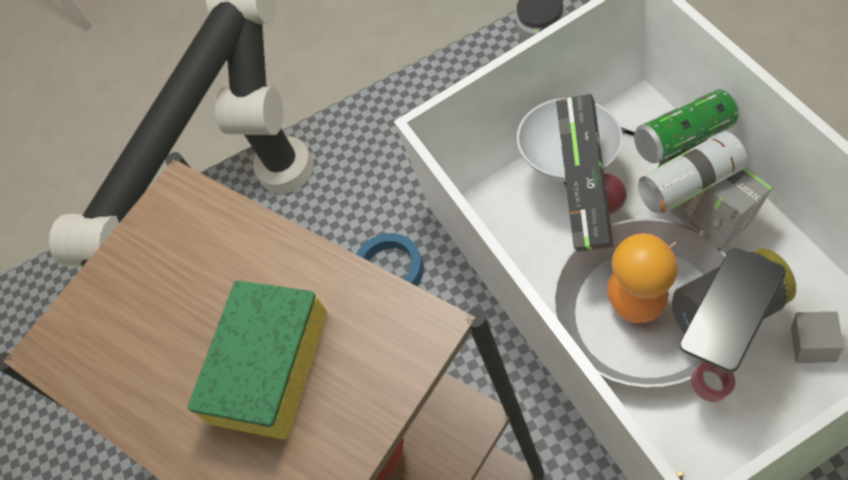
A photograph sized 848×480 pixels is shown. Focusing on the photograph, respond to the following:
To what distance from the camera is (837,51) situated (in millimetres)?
2118

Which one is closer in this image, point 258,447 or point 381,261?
point 258,447

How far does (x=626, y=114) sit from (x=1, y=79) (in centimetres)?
210.5

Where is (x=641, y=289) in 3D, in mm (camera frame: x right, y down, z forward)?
(260, 59, 1067)

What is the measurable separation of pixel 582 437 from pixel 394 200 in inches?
18.24

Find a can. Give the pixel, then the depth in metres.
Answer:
[686,126], 1.118 metres

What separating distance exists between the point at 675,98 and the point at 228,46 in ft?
2.13

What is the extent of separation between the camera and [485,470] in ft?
3.71

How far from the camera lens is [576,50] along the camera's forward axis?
4.059ft

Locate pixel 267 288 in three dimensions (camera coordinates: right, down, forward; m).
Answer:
(-0.127, 0.039, 0.727)

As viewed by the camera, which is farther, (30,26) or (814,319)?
(30,26)

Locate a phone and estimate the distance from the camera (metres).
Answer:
[732,309], 1.012 metres

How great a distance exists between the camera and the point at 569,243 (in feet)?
4.17

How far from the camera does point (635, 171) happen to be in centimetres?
130.4

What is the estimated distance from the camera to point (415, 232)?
133.8 cm

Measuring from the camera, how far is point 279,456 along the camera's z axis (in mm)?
695

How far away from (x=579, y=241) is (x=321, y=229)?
43.3 cm

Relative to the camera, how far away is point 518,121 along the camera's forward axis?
4.229ft
